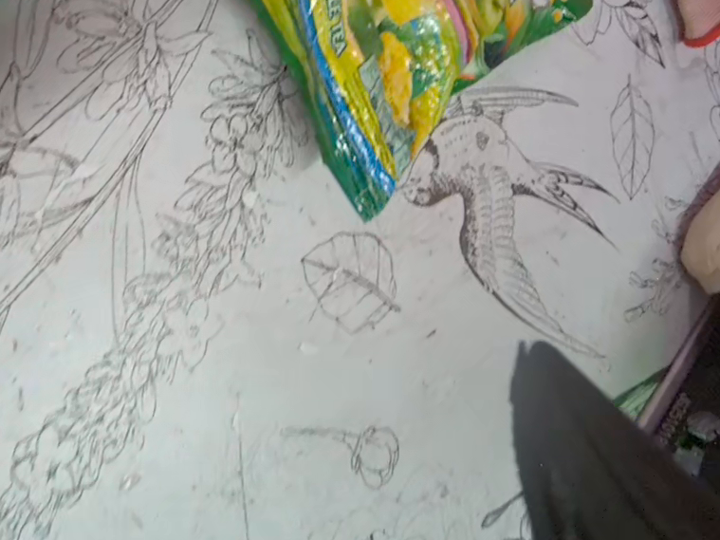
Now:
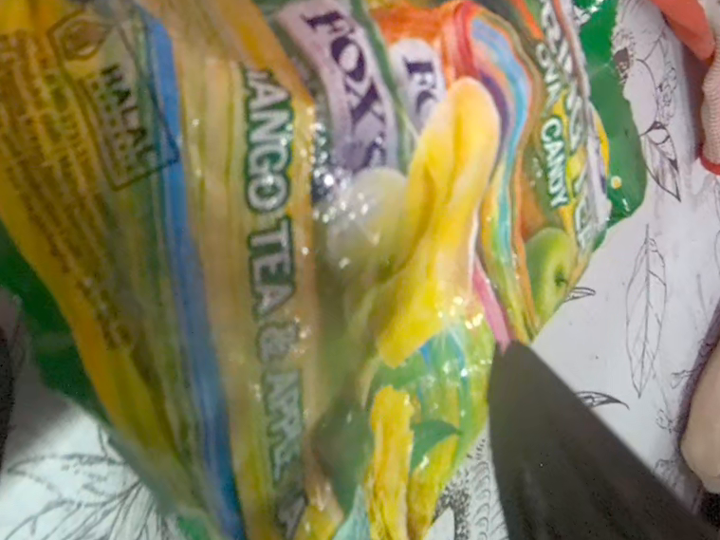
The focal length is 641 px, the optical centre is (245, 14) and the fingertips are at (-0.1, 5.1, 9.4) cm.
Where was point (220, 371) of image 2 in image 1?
out of view
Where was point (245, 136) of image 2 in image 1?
out of view
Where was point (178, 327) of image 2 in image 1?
out of view
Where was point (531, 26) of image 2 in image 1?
out of view
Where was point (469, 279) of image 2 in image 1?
out of view
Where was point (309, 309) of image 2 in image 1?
out of view
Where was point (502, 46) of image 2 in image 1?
out of view
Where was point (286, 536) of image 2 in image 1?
[337, 52]
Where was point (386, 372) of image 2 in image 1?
[390, 23]
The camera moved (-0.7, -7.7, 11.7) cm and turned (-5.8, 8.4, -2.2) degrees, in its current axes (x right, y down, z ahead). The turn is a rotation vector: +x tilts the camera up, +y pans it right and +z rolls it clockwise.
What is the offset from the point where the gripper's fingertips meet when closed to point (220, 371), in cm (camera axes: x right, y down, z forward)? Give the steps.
Match in image 1: out of view, so can't triangulate
Depth ~ 8.0 cm
Right of the camera ~ -0.3 cm
Down from the camera ~ 4.2 cm
From the fingertips = (right, down, depth) - fingertips = (-0.3, 4.2, 8.0) - (-0.1, 5.1, 9.4) = (-0.2, -0.9, -1.4) cm
Between the fingers? maybe
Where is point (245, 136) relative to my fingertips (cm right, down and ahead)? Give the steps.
Match in image 1: out of view, so can't triangulate
Depth ~ 7.8 cm
Right of the camera = (x - centre x) * depth / focal length = (245 - 245) * 7.8 / 641 = 0.0 cm
Down from the camera = (y - centre y) * depth / focal length = (136 - 14) * 7.8 / 641 = 1.5 cm
From the fingertips = (right, down, depth) - fingertips = (0.0, 1.5, 7.8) - (-0.1, 5.1, 9.4) = (0.1, -3.6, -1.6) cm
Between the fingers? no
